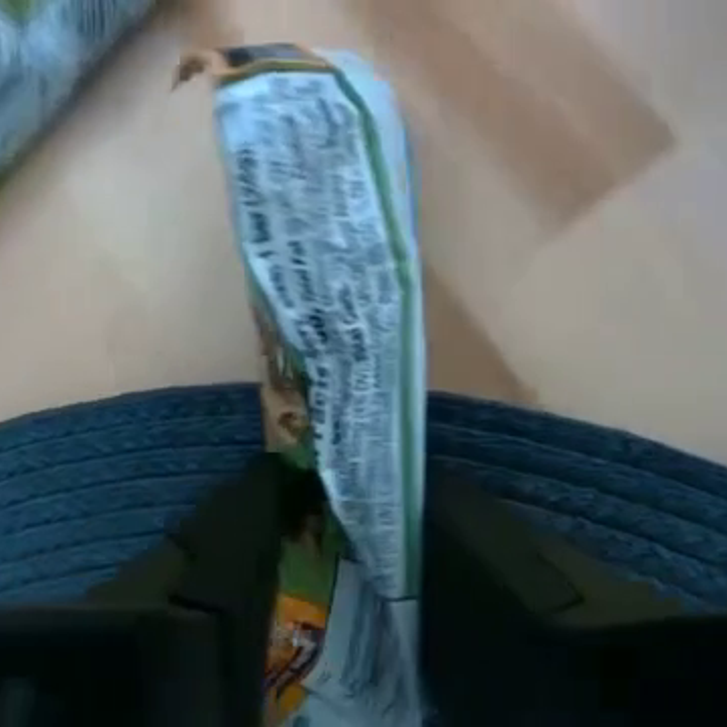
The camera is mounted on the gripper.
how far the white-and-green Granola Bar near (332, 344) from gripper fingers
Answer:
34 millimetres.
